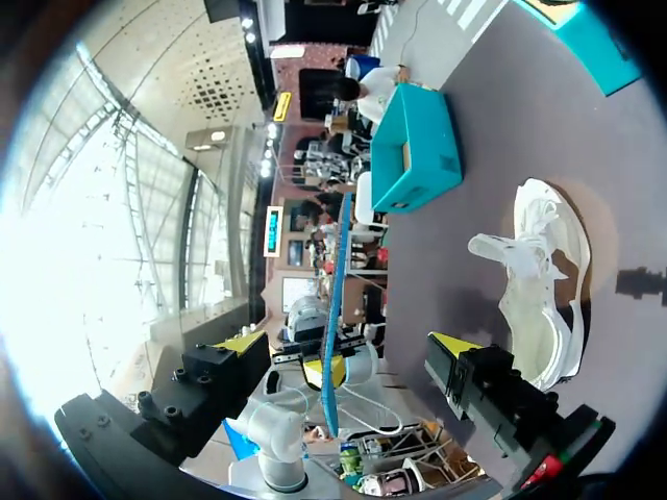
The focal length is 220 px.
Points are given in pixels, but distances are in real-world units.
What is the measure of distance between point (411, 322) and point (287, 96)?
21.411 feet

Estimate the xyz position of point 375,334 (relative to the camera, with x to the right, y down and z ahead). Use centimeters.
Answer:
(37.5, 107.6, 285.3)

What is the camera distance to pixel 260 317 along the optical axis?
22.846 feet

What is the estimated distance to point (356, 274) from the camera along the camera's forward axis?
2.75 meters

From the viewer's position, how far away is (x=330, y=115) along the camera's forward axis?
190.25 inches

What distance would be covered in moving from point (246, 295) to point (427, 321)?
746.0cm

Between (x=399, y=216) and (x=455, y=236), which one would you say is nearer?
(x=455, y=236)

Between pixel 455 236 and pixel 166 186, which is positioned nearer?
pixel 455 236

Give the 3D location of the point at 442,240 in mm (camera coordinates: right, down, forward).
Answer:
(256, -44, 559)

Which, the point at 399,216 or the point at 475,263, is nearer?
the point at 475,263

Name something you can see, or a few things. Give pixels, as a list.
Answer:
- insole (336, 292)

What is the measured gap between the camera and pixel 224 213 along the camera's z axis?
6.21 metres

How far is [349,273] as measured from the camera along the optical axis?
2723mm

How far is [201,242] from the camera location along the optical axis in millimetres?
5792

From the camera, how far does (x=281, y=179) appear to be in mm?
6643

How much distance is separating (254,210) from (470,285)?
7.29 metres

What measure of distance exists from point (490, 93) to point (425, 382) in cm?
78.9

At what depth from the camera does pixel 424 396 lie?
554 millimetres
